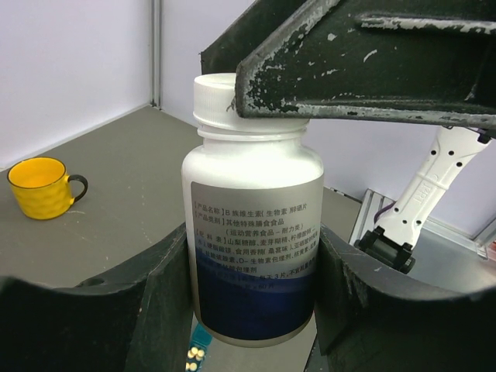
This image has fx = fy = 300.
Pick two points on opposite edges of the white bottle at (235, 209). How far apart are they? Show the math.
Actual size ≈ 4.6 cm
Edges: (184, 206), (320, 215)
Size in pixels = √((320 - 184)² + (215 - 206)²) = 136 px
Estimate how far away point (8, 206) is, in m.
0.570
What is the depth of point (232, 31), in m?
0.111
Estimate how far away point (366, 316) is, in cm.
7.0
